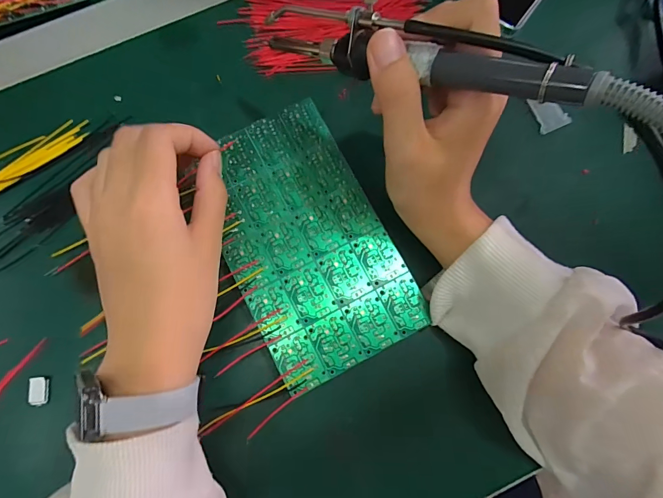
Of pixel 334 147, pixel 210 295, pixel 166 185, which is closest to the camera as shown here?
pixel 166 185

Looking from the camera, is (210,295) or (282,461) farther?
(282,461)

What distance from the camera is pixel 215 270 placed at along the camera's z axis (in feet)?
0.665

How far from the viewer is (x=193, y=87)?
0.911ft

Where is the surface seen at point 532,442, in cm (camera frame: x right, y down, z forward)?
(12.1, 11.7, 23.3)

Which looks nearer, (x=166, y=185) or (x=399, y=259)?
(x=166, y=185)

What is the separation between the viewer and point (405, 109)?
174 millimetres

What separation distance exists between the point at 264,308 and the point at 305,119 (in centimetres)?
13.2

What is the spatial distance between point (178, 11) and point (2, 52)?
0.454 ft

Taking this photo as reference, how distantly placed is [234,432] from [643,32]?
1.354ft

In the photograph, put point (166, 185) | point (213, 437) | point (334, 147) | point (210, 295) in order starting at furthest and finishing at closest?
point (334, 147), point (213, 437), point (210, 295), point (166, 185)

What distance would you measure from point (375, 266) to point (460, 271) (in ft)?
0.172

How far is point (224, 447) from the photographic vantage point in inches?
8.85

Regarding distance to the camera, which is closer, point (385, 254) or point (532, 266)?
point (532, 266)

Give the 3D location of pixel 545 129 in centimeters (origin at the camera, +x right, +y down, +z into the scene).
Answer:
(15.7, -8.8, 28.5)

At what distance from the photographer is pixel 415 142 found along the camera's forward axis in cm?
18.2

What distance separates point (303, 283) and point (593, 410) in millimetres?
169

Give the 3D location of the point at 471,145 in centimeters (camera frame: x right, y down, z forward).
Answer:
(7.0, -5.2, 19.4)

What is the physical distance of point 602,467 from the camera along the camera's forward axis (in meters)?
0.212

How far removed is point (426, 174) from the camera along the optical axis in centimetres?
19.7

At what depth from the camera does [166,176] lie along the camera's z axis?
0.177m

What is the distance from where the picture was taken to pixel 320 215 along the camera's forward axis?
0.251 metres

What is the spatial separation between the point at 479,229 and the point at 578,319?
0.215 feet
